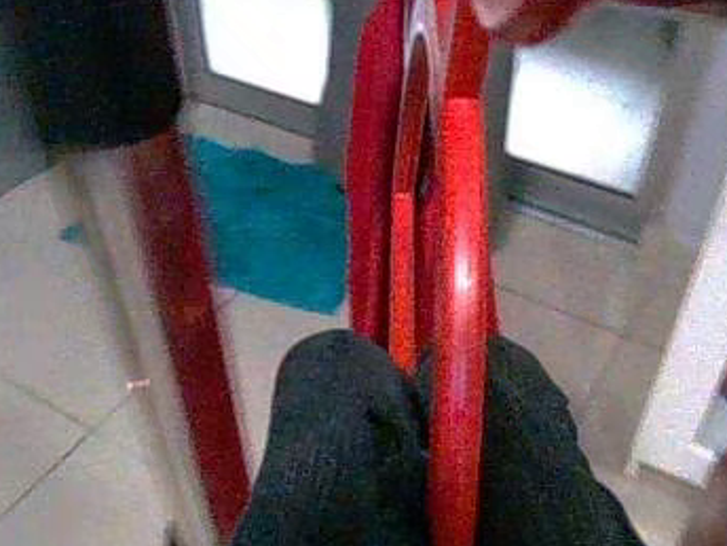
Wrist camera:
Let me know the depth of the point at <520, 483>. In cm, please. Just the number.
6.5
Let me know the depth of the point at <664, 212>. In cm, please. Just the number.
119.7
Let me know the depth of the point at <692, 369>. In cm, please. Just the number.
87.5
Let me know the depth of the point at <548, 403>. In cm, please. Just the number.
7.6
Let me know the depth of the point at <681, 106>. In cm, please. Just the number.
111.1
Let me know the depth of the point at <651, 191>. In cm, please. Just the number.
122.4
